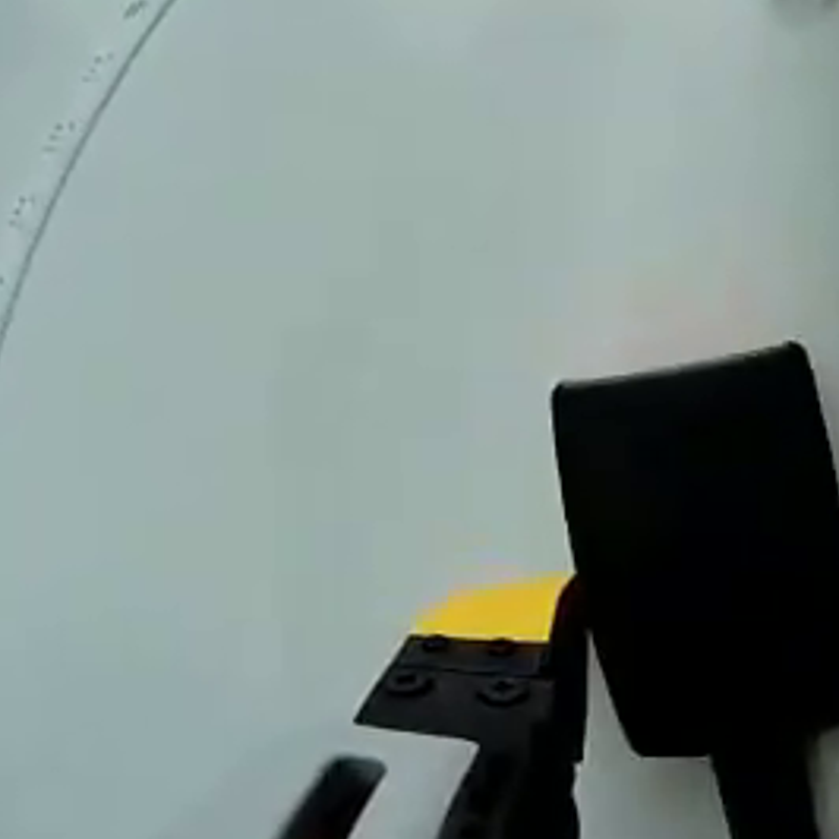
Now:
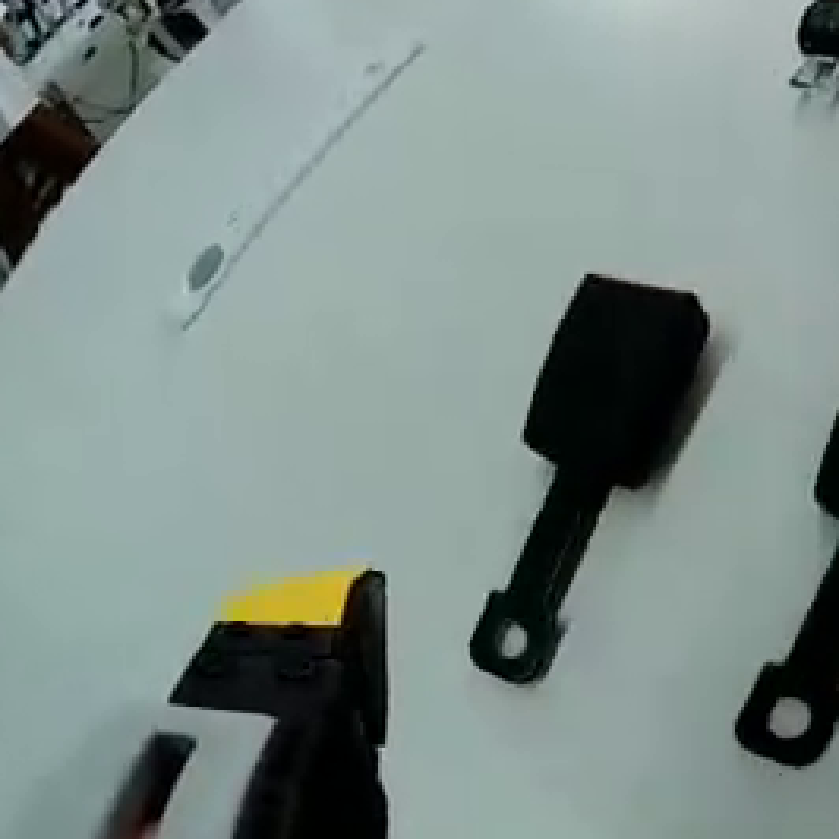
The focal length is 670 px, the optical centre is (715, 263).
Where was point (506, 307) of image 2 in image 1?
[432, 412]
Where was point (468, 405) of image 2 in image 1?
hidden
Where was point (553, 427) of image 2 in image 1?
[671, 702]
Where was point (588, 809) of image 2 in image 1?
out of view
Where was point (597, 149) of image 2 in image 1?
[513, 72]
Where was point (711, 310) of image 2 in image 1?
out of view
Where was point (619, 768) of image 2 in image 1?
out of view
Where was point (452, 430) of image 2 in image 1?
hidden
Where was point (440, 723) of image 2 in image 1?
out of view
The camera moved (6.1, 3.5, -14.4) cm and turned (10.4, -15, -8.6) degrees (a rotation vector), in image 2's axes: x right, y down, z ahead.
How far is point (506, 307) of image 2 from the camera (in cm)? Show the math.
Same point in image 1: (432, 412)
Lens distortion: too large to triangulate
Depth by eye: about 29.6 cm
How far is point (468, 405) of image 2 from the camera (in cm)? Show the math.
Same point in image 1: hidden, so can't triangulate
Depth by eye: about 26.7 cm
